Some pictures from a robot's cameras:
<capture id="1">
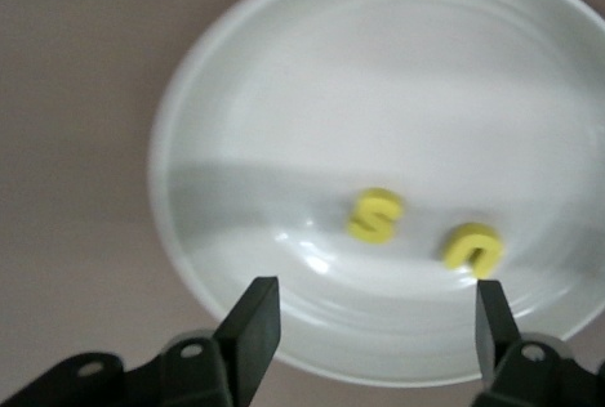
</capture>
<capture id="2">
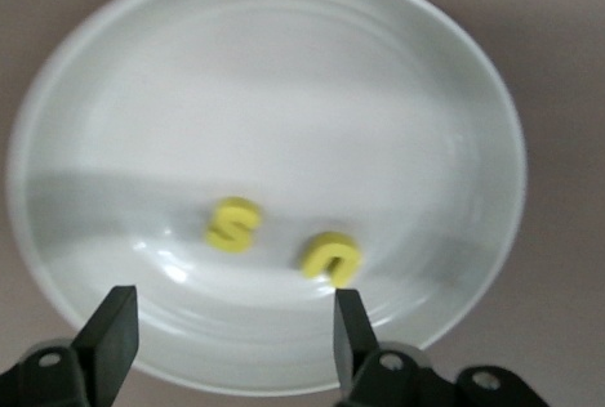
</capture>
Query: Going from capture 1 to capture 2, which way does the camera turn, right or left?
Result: Right.
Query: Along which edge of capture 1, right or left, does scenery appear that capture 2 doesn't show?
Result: Left.
